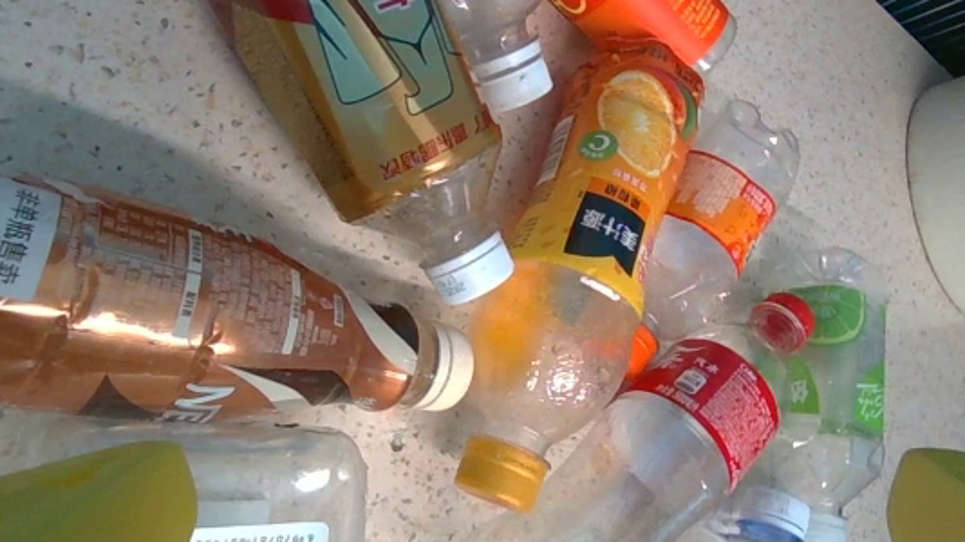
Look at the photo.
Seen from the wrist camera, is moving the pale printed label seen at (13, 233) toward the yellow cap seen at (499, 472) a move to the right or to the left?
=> right
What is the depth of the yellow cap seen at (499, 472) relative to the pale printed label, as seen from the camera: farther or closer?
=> farther
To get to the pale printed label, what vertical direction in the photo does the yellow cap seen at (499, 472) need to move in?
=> up
